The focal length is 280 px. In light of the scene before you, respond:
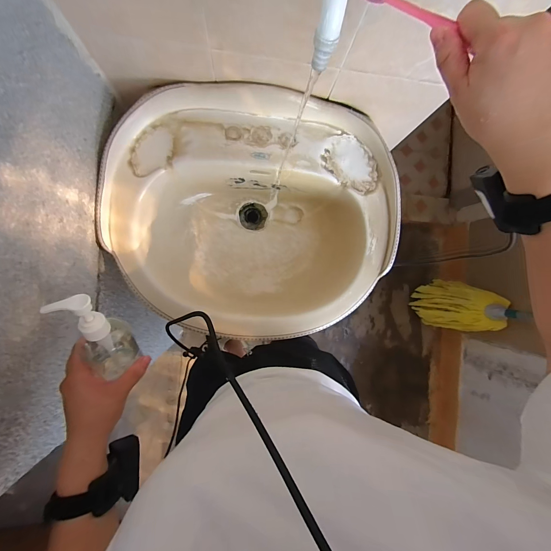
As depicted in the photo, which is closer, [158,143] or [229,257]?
[158,143]

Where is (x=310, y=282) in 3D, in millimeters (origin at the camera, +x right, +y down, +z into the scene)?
(78, 16, 620)

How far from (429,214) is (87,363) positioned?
4.651 ft

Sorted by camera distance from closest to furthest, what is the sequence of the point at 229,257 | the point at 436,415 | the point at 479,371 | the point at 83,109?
the point at 83,109
the point at 229,257
the point at 479,371
the point at 436,415

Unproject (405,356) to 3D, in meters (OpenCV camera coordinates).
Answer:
(0.640, 0.400, 1.374)

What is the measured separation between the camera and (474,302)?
1046mm

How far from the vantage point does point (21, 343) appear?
34.8 centimetres

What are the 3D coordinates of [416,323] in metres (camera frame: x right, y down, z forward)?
(0.692, 0.233, 1.368)

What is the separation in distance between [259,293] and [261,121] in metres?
0.345

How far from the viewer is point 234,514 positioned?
190mm

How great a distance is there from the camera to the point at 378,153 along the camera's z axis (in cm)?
52.9

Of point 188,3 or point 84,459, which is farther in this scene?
point 188,3

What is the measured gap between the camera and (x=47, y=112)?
0.368 meters

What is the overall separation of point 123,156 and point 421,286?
1.257 metres

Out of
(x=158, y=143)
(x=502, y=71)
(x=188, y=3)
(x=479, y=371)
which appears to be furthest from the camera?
(x=479, y=371)

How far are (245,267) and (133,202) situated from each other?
0.856 feet

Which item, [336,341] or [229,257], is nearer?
[229,257]

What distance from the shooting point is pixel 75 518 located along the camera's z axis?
0.953 feet

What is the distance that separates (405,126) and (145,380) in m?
1.284

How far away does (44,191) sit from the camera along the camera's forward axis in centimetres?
37.2

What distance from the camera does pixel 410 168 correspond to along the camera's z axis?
141.6 centimetres

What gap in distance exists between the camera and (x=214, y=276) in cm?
61.6

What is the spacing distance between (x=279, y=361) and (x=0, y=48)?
533mm
